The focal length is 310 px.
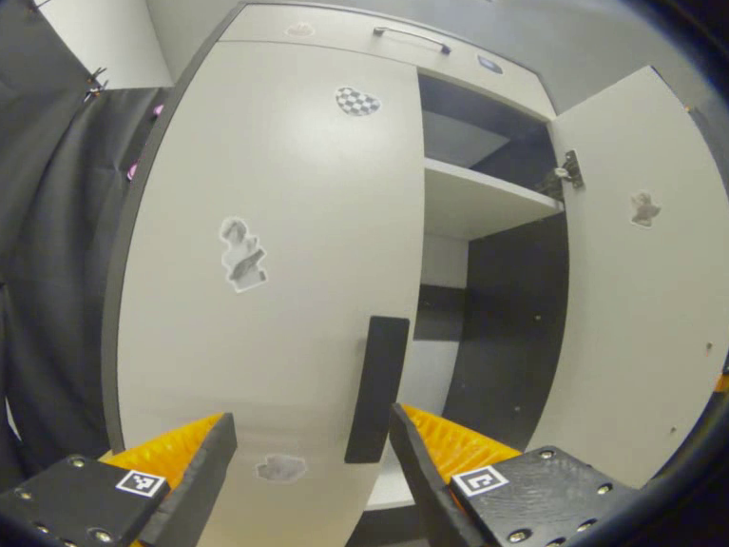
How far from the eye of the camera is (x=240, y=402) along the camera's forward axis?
21.7 cm

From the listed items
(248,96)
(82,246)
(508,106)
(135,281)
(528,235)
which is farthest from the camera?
(82,246)

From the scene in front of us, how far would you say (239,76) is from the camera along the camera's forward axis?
23.9 centimetres

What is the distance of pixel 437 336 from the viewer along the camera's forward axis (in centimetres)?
58.9

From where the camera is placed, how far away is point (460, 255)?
608mm

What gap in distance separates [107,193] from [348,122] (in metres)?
0.740

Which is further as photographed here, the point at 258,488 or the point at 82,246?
the point at 82,246

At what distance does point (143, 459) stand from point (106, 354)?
0.178 meters

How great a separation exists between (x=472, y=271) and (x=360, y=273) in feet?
1.320

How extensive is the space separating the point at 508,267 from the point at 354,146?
363 mm

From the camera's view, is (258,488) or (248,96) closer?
(258,488)

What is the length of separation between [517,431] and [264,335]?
43.3 centimetres

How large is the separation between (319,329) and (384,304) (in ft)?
0.195

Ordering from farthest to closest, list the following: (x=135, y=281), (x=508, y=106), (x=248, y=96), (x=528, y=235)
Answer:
(x=528, y=235)
(x=508, y=106)
(x=248, y=96)
(x=135, y=281)

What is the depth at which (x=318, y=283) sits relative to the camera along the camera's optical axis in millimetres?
244

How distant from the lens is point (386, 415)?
0.210m

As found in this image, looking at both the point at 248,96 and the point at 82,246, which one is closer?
the point at 248,96

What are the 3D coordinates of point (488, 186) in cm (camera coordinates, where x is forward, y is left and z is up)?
(34.1, -15.7, 11.7)

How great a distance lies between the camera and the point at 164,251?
0.209 meters

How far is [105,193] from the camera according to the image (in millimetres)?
570

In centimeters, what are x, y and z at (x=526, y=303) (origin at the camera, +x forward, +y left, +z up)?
(43.5, -26.0, -5.6)

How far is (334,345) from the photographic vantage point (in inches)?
9.56

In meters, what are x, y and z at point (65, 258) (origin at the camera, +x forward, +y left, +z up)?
(0.488, 0.750, 0.035)
